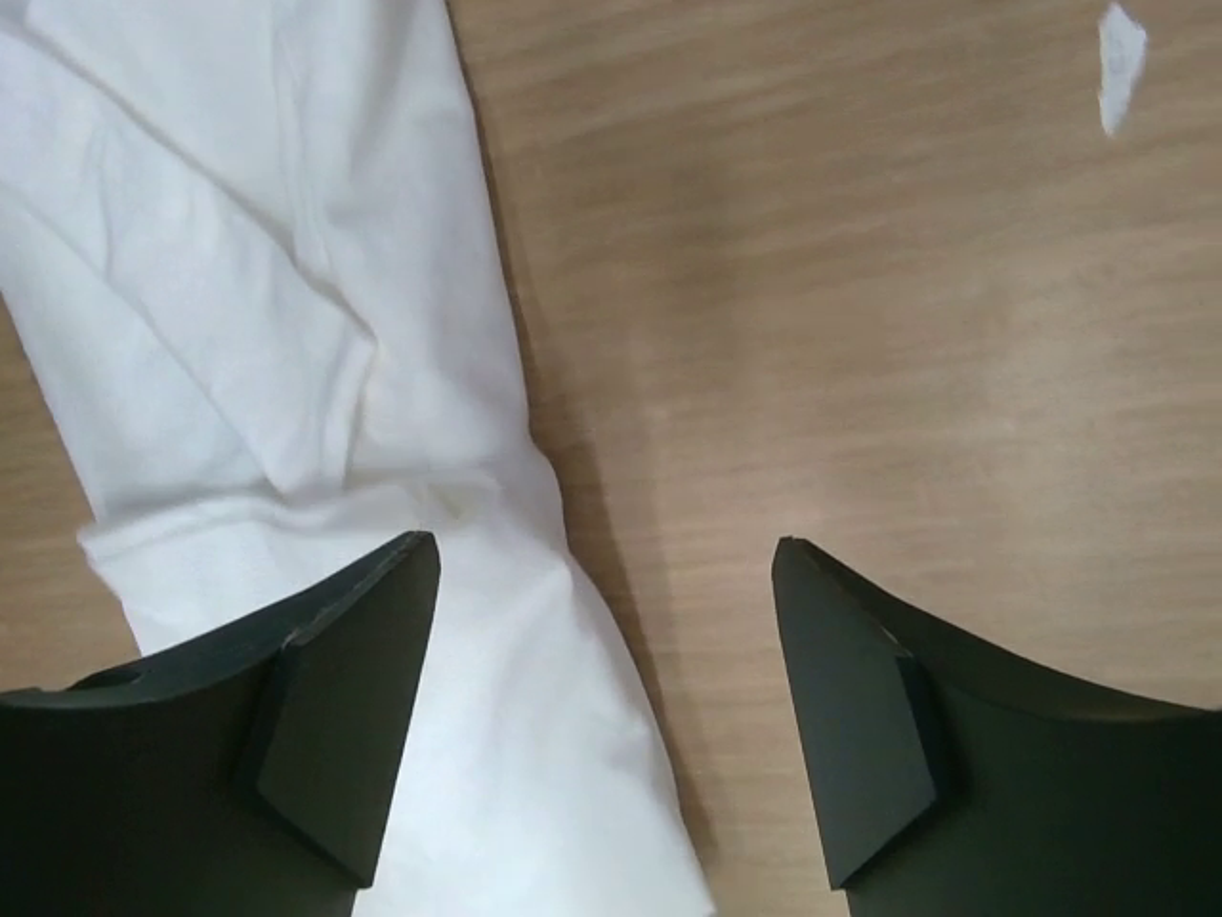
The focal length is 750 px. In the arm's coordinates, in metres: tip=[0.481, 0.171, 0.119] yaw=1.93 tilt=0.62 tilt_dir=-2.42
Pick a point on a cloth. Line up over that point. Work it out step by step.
Cloth: at (252, 285)
Spot straight below the gripper: (680, 427)
Error right in the picture ≈ -0.142 m
Error up in the picture ≈ 0.042 m
Picture right, in the arm's axes = (cos(yaw), sin(yaw)) = (cos(1.93), sin(1.93)) = (-0.352, 0.936)
Picture up, in the arm's axes = (-sin(yaw), cos(yaw)) = (-0.936, -0.352)
Move = error right · picture right + error up · picture up = -0.142 · (-0.352, 0.936) + 0.042 · (-0.936, -0.352) = (0.011, -0.148) m
New position = tip + move = (0.481, 0.171) + (0.011, -0.148) = (0.492, 0.023) m
Distance to move = √(0.011² + (-0.148)²) = 0.148 m
Lined up before moving (within 0.02 m)? 0.148 ≥ 0.02, so no
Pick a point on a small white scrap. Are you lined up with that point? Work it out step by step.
Small white scrap: at (1121, 39)
Spot straight below the gripper: (680, 427)
Error right in the picture ≈ 0.107 m
Error up in the picture ≈ 0.106 m
Picture right, in the arm's axes = (cos(yaw), sin(yaw)) = (cos(1.93), sin(1.93)) = (-0.352, 0.936)
Picture up, in the arm's axes = (-sin(yaw), cos(yaw)) = (-0.936, -0.352)
Move = error right · picture right + error up · picture up = 0.107 · (-0.352, 0.936) + 0.106 · (-0.936, -0.352) = (-0.137, 0.063) m
New position = tip + move = (0.481, 0.171) + (-0.137, 0.063) = (0.344, 0.234) m
Distance to move = √((-0.137)² + 0.063²) = 0.151 m
Lined up (within 0.02 m)? 0.151 ≥ 0.02, so no
